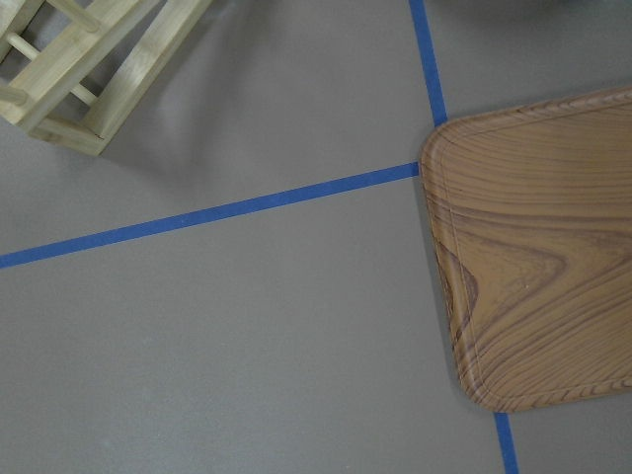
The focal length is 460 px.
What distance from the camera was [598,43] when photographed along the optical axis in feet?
1.069

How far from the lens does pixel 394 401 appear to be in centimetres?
34.6

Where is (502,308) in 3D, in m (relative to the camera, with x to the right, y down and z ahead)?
(0.132, 0.049, 0.326)

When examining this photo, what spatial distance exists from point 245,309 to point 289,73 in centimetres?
17.9

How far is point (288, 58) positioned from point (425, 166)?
0.127 m

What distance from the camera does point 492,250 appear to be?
325 mm

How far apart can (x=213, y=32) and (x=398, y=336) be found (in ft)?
0.864

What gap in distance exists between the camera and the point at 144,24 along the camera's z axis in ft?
1.112

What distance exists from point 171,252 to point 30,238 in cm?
11.1

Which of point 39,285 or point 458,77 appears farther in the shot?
point 39,285

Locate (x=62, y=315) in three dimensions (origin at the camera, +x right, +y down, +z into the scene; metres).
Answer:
(-0.196, 0.059, 0.354)

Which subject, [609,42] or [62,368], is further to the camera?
[62,368]

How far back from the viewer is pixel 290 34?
0.336 m

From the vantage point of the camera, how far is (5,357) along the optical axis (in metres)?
0.357

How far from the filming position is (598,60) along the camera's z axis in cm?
32.6

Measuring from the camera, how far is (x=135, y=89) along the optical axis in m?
0.327

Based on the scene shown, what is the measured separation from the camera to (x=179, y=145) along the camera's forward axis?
0.343 metres

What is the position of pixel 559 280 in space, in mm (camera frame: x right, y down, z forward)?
(171, 29, 324)

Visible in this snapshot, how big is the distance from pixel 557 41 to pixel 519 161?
0.092 m

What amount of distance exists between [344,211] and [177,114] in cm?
14.4

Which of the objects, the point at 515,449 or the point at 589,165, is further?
the point at 515,449
